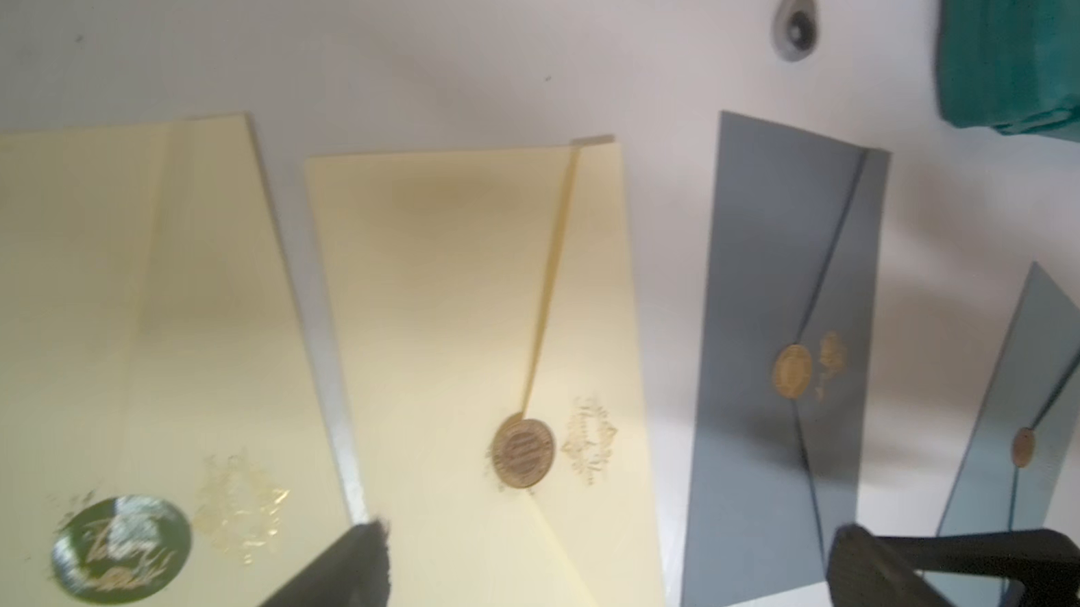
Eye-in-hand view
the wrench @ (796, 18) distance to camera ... 21.5 centimetres
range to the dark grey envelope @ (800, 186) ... 22.6 centimetres
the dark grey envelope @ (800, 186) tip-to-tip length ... 22.0 centimetres
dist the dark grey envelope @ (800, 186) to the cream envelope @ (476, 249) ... 15.8 centimetres
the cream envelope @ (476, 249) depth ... 16.9 centimetres
